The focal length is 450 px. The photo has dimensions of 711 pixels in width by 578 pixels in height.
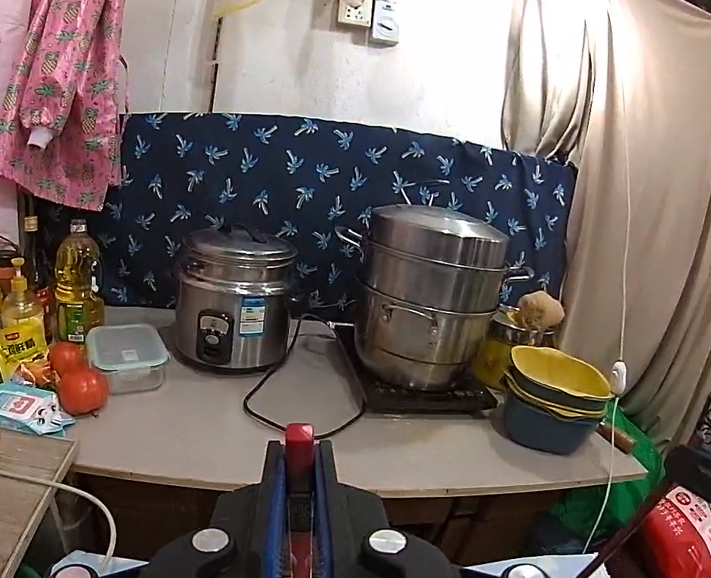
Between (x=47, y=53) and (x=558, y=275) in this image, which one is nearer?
(x=47, y=53)

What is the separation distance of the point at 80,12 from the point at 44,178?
1.291ft

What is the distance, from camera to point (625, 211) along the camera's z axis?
3.336ft

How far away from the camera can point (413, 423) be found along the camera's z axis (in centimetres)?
81.4

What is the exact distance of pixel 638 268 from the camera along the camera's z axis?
3.477ft

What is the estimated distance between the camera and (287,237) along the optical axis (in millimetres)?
1094

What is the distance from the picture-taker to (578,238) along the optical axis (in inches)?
41.52

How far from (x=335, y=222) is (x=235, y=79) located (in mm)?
464

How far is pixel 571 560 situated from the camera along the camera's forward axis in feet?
1.75

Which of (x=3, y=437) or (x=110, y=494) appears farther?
(x=110, y=494)

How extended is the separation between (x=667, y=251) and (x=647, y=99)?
411 millimetres

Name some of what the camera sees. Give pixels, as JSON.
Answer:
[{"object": "red utensil handle", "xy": [300, 562]}]

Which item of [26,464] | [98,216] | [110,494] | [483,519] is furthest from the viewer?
[98,216]

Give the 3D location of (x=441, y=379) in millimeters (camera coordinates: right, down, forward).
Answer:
(169, 171, 850)

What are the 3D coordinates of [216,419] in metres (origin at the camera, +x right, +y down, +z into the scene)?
(-0.233, 0.219, 0.711)

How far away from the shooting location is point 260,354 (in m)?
0.87

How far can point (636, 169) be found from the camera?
985 millimetres

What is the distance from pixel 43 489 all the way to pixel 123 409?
261mm
